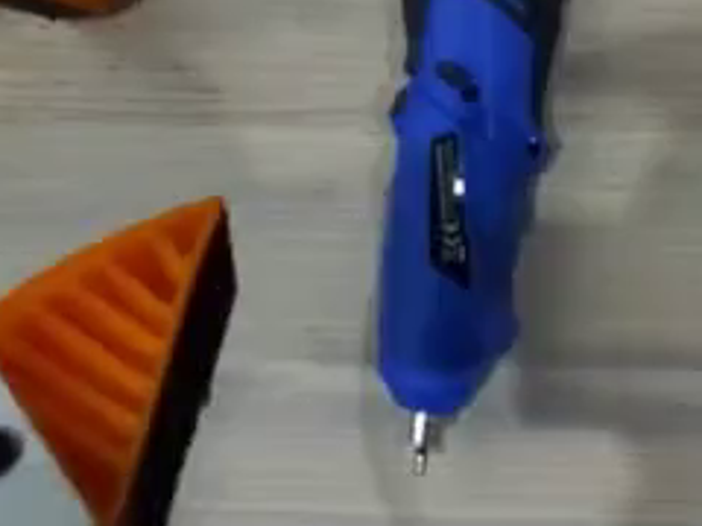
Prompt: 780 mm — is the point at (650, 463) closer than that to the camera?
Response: yes

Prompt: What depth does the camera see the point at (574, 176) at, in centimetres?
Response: about 38.6 cm

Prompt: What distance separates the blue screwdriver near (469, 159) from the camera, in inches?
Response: about 13.8 in

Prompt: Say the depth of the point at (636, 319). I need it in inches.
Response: about 15.3 in

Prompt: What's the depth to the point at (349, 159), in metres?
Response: about 0.399 m

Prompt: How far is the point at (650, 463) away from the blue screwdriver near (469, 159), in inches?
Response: about 5.4 in

